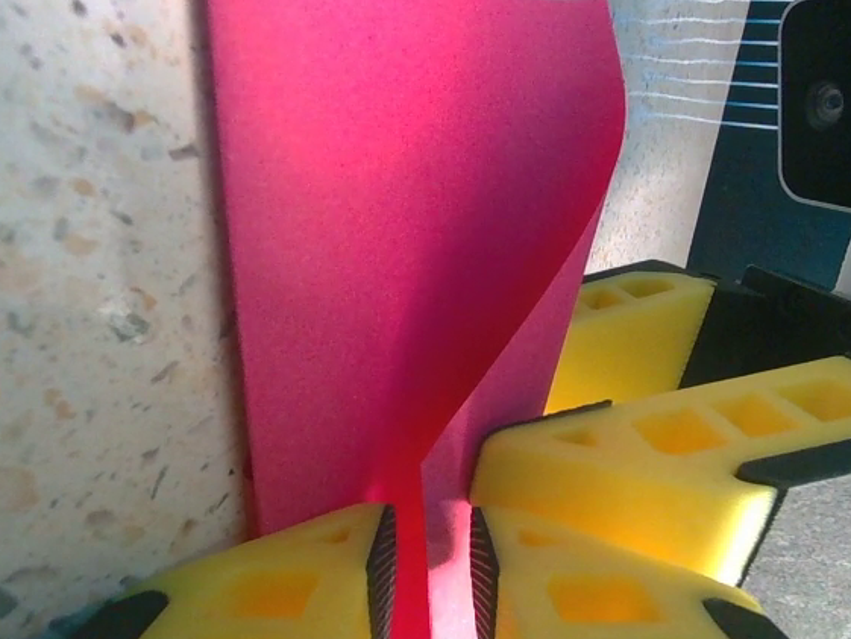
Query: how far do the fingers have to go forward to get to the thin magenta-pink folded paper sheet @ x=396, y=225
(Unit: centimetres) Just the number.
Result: 1.6
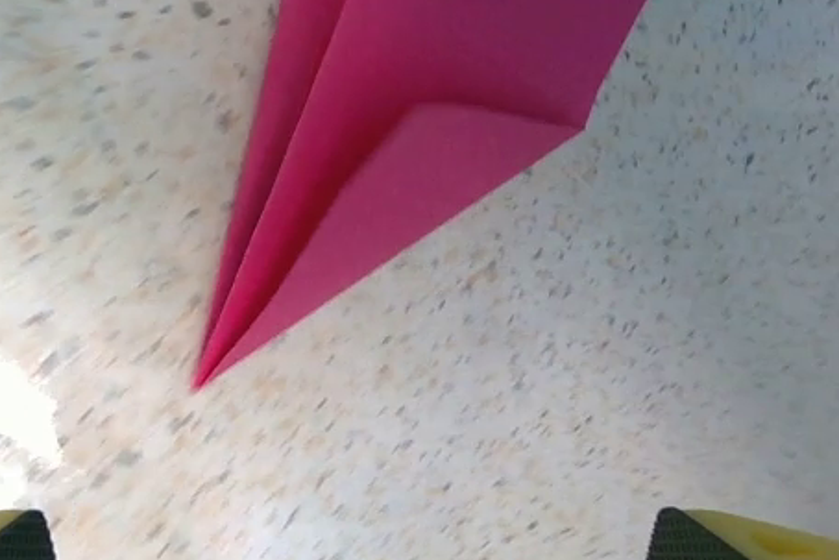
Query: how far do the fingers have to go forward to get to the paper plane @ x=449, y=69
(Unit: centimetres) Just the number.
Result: 11.2
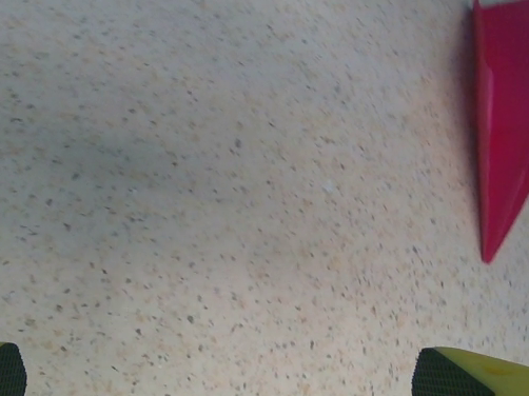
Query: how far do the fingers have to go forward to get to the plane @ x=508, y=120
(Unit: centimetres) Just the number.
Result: 20.4
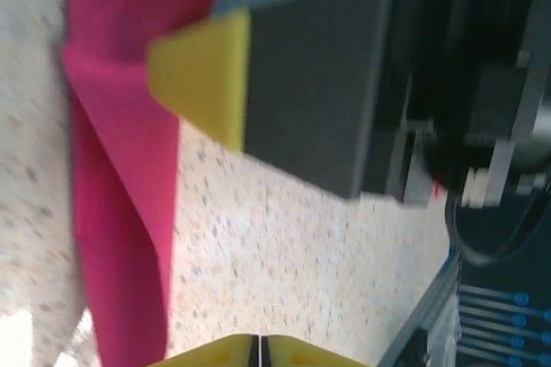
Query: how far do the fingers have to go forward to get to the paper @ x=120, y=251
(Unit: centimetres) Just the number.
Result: 5.3
